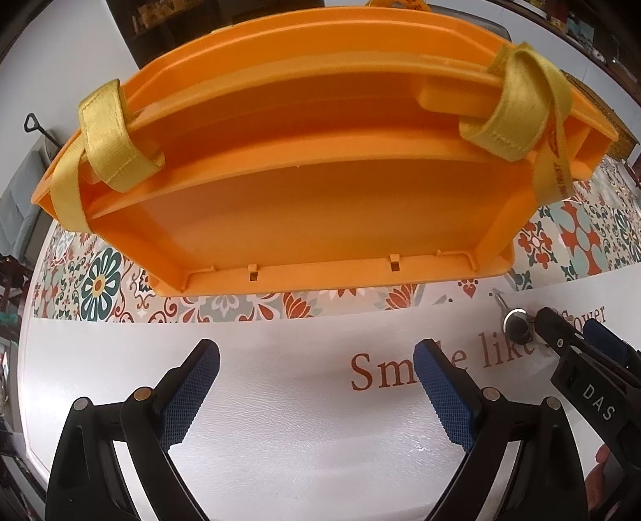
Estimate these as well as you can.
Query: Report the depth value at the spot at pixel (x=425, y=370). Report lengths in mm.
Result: Estimated at 96 mm.
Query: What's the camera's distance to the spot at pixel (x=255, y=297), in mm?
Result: Somewhere near 180 mm.
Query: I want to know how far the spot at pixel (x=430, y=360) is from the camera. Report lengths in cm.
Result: I'd estimate 9.2 cm.
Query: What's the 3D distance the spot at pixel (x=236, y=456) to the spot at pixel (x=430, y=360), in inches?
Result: approx 5.6 in
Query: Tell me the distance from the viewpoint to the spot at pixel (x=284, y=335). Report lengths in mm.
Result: Estimated at 165 mm.
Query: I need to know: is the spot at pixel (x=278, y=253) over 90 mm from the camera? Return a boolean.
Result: true
